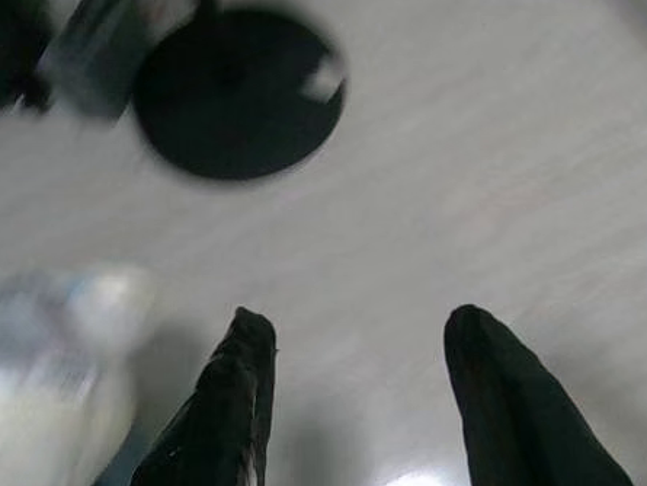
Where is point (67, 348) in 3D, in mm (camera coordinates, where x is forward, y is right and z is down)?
(299, -132, 55)

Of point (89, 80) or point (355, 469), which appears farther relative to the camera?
point (89, 80)

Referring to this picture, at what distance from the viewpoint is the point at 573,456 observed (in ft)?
0.222

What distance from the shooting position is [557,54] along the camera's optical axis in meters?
0.872

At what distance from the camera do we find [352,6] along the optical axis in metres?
0.927

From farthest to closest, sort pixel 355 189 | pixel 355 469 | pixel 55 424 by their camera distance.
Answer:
pixel 355 189
pixel 355 469
pixel 55 424

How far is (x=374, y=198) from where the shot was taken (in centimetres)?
83.3

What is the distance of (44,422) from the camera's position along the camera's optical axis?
26.9 centimetres

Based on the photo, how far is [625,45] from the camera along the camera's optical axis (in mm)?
869

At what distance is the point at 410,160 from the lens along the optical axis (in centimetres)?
84.3

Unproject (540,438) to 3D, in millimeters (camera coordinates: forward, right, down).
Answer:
(70, 25, 23)

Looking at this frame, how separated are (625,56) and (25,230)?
898 mm

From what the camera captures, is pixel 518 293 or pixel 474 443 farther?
pixel 518 293

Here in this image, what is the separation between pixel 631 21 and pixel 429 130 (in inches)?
12.88

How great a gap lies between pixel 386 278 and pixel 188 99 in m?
0.403

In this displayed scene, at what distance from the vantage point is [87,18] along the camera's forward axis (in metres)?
0.849

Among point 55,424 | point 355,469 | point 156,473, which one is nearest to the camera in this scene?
point 156,473

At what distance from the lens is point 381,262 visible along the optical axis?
80.4 centimetres

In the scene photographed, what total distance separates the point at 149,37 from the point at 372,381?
24.34 inches

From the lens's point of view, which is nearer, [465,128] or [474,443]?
[474,443]

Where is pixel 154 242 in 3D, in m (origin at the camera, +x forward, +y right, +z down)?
(0.829, -0.237, 0.000)

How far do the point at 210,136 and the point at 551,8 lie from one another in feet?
1.729
